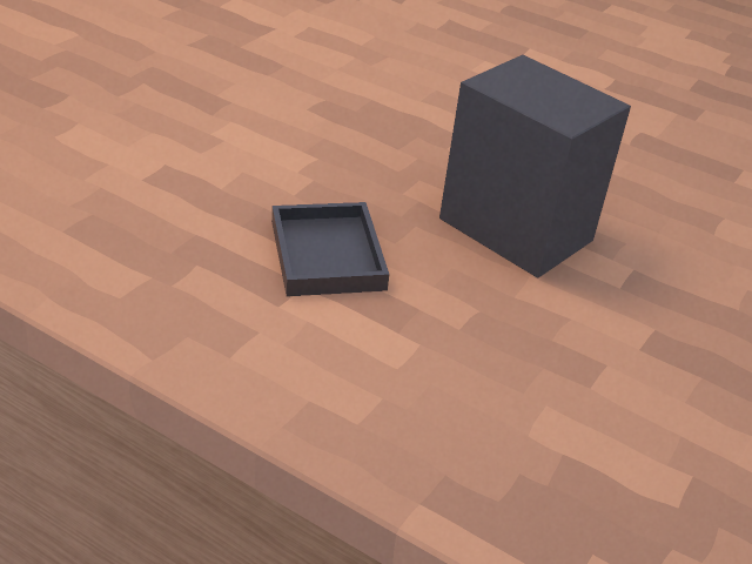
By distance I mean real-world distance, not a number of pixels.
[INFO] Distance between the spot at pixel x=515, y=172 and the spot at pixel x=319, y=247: 12.4 cm
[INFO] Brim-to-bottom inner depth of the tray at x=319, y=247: 0.9 cm
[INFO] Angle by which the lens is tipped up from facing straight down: 51°
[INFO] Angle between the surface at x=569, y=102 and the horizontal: 0°
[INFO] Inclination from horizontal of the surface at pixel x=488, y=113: 90°
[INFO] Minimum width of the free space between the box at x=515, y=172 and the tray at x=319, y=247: 4.8 cm
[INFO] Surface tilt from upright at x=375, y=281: 1°
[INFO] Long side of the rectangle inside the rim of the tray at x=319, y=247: 6.5 cm
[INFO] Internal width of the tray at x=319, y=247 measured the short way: 5.2 cm
